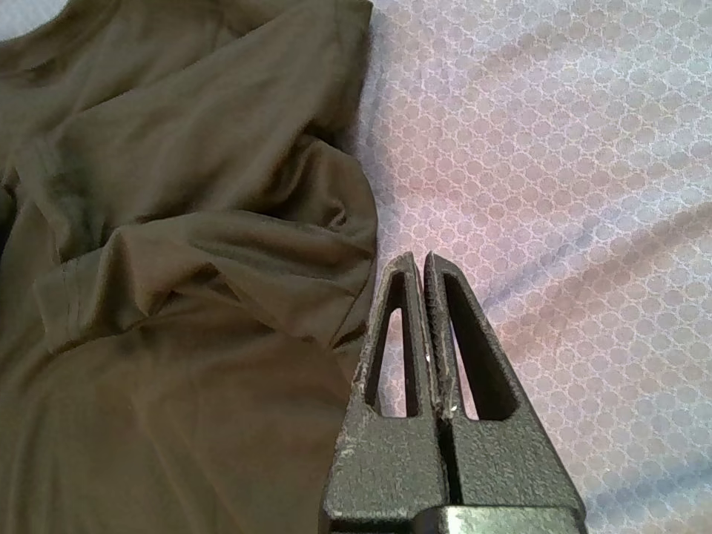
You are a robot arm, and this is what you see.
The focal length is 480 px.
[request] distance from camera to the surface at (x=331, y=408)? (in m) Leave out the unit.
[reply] 0.229
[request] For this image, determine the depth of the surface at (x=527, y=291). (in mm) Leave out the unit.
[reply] 197
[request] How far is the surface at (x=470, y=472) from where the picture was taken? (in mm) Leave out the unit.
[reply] 69
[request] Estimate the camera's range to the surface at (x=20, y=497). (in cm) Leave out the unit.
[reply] 32.7
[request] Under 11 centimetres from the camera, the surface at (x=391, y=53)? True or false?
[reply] false
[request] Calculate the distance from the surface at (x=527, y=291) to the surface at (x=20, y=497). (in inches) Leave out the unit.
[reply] 13.9
